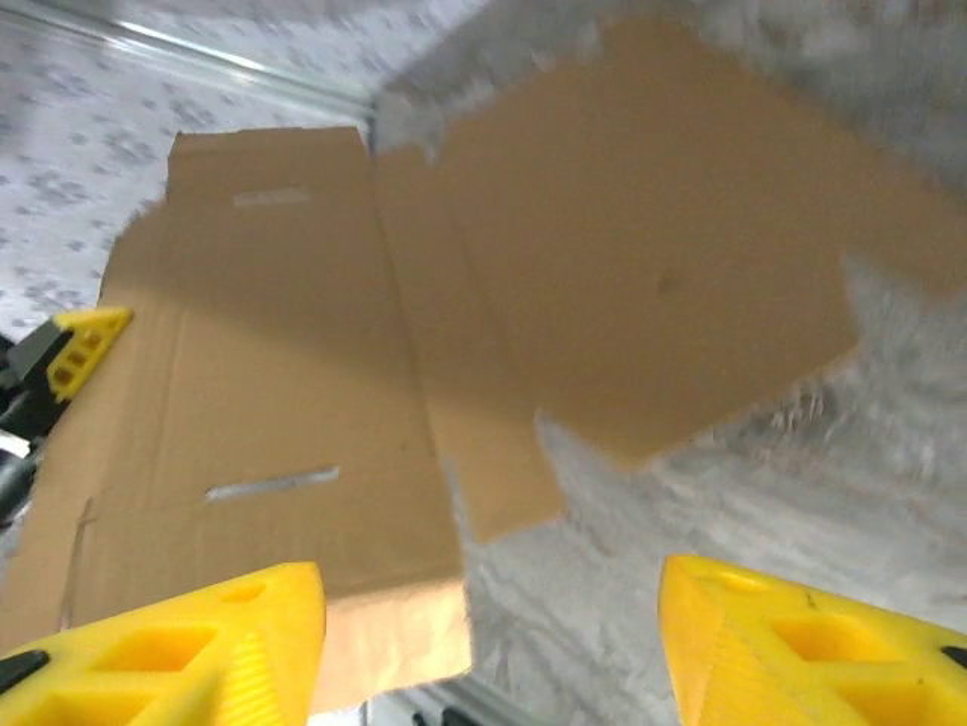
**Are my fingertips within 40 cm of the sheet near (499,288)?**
yes

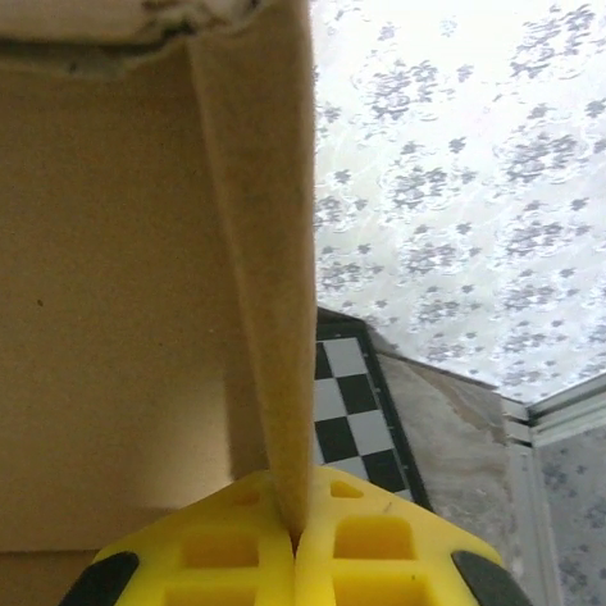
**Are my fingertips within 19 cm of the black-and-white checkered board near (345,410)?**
no

